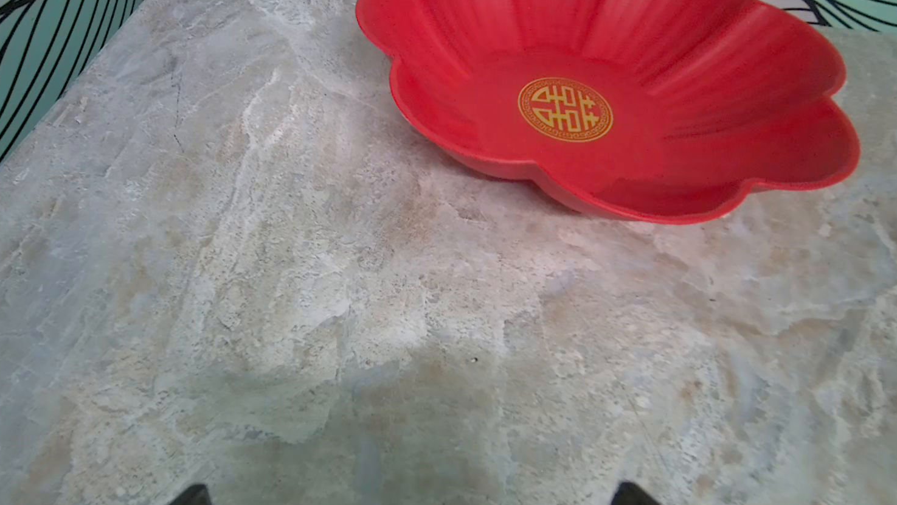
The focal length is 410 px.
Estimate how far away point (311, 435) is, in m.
0.16
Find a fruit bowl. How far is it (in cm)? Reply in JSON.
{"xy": [657, 16], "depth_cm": 28.2}
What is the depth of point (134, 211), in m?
0.21
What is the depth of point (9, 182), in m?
0.21
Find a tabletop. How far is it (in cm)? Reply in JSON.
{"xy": [278, 301], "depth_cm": 18.5}
